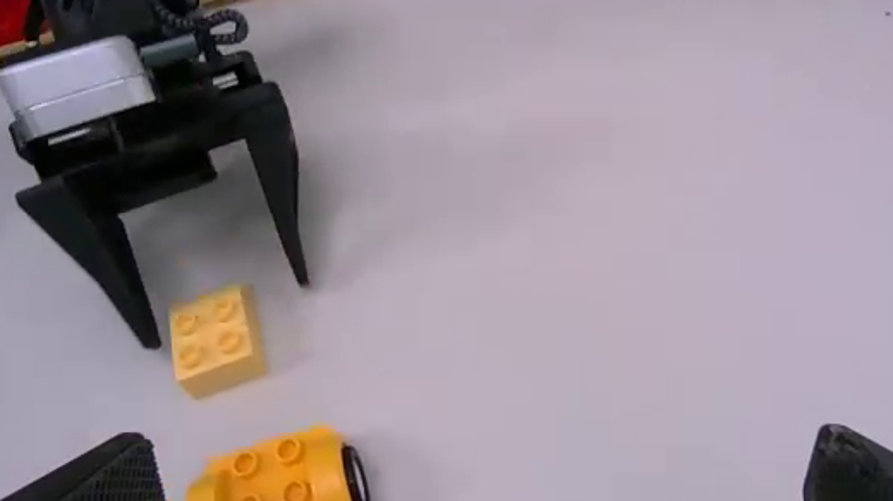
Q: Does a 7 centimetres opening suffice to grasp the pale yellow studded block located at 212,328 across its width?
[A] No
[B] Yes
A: B
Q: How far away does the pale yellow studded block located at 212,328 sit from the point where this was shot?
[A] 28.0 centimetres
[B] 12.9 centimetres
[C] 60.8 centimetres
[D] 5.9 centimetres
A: A
